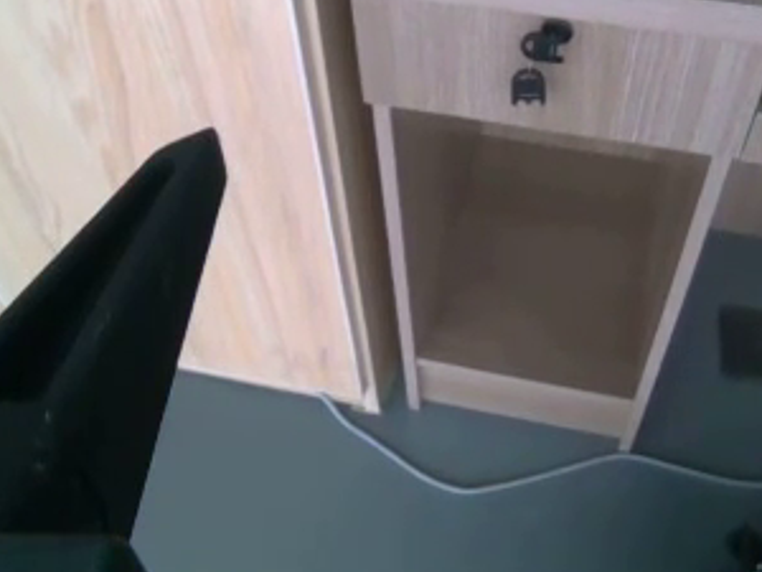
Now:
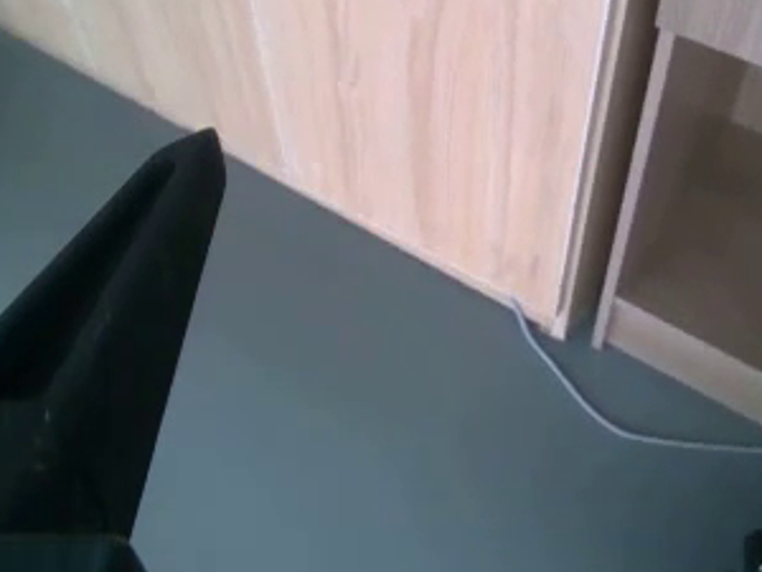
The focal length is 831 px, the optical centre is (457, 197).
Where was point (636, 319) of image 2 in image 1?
[444, 372]
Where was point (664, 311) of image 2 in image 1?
[470, 360]
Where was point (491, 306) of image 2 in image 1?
[294, 401]
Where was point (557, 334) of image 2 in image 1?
[371, 408]
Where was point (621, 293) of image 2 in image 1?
[421, 354]
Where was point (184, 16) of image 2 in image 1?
out of view
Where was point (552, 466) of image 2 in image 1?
[401, 553]
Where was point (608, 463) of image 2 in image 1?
[457, 529]
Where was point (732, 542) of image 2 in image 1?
[596, 566]
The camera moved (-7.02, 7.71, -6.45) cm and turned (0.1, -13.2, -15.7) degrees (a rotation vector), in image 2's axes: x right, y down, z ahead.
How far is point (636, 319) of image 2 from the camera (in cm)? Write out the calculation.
In image 1: (444, 372)
Lens distortion: small
With the camera's turn undone = (444, 372) rotated by (-0.1, 13.2, 15.7) degrees = (587, 393)
Shift in y = 393 - 319 = 74 px
Pixels from centre = 393 - 197 = 196 px
Depth = (focal length * move down - pixels from centre * move ahead) / shift = (831 * 7.71 - 196 * (-6.45)) / 74 = (6407.01 - (-1264.2)) / 74 = 7671.21 / 74 = 103.7 cm
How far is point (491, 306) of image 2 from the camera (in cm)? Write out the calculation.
In image 1: (294, 401)
Lens distortion: small
With the camera's turn undone = (294, 401) rotated by (-0.1, 13.2, 15.7) degrees = (437, 373)
Shift in y = 373 - 306 = 67 px
Pixels from centre = 373 - 197 = 176 px
Depth = (focal length * move down - pixels from centre * move ahead) / shift = (831 * 7.71 - 176 * (-6.45)) / 67 = (6407.01 - (-1135.2)) / 67 = 7542.21 / 67 = 112.6 cm
